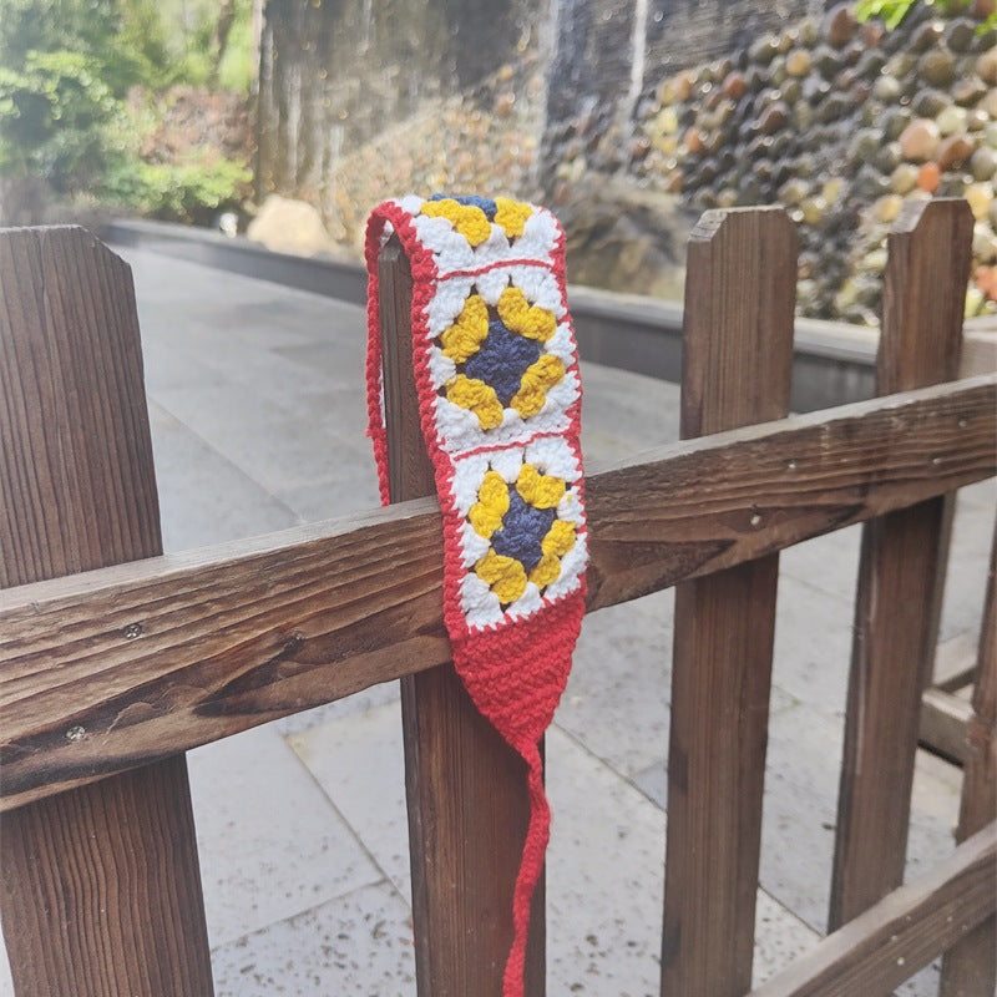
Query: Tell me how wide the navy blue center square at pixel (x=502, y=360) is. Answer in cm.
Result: ~2.9 cm
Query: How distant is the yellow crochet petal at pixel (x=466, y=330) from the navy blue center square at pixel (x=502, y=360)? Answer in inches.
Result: ~1.0 in
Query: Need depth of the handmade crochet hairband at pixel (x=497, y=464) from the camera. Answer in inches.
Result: ~28.0 in
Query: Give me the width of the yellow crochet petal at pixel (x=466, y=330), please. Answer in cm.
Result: ~1.6 cm
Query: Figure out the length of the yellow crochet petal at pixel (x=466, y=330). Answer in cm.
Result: ~3.1 cm
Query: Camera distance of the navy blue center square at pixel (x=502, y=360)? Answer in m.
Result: ~0.703 m
